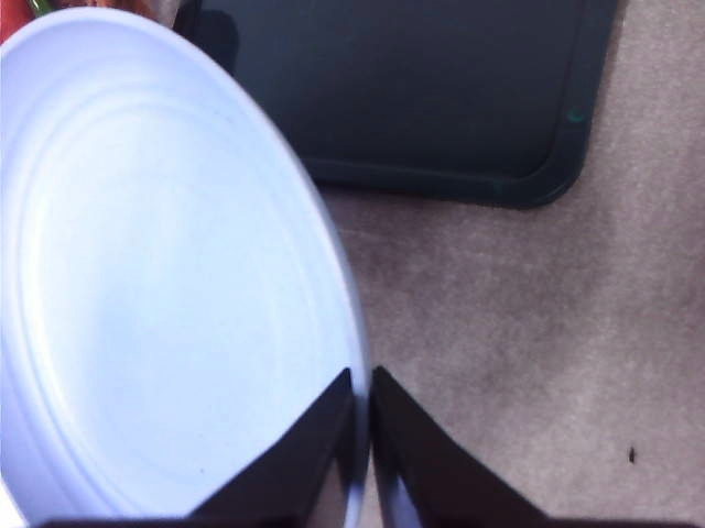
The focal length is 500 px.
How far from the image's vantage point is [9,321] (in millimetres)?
197

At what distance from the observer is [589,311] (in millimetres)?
199

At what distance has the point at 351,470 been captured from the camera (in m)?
0.10

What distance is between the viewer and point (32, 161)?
17.5 cm

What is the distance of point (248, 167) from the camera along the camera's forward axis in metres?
0.14

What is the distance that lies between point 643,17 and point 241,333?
20.5 cm

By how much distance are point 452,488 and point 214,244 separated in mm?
105

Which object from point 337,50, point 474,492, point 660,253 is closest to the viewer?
point 474,492

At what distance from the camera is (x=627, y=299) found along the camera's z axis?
19.4 centimetres

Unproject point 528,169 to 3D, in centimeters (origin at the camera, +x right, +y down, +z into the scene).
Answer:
(7.2, -4.0, 21.7)

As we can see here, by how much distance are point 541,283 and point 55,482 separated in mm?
207

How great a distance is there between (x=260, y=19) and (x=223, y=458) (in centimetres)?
25.7

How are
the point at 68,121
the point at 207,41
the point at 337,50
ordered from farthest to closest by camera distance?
1. the point at 207,41
2. the point at 337,50
3. the point at 68,121

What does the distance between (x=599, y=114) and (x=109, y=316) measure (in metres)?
0.21

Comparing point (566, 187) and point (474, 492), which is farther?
point (566, 187)

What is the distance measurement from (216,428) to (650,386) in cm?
15.6

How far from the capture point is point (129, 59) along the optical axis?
0.455 ft

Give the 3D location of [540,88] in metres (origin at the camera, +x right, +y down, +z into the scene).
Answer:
(0.078, -0.077, 0.220)

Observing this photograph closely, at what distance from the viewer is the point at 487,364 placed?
0.702 ft

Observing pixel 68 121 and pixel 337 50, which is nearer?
pixel 68 121

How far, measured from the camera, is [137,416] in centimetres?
17.9

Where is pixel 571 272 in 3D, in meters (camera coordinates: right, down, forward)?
(0.086, 0.004, 0.205)

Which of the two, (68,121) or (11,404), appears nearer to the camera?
(68,121)
